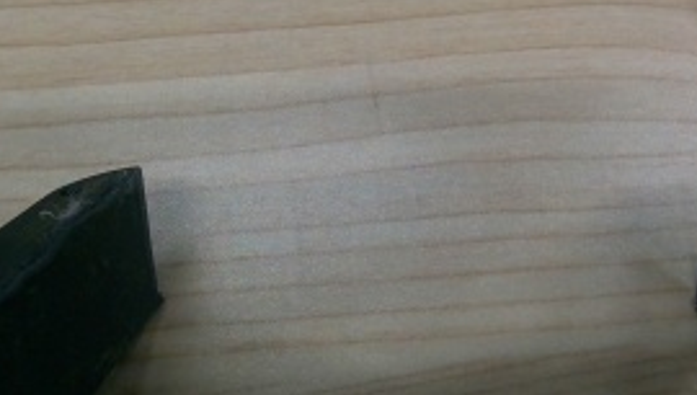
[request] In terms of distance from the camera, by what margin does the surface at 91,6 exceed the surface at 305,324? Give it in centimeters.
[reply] 2.7 cm.
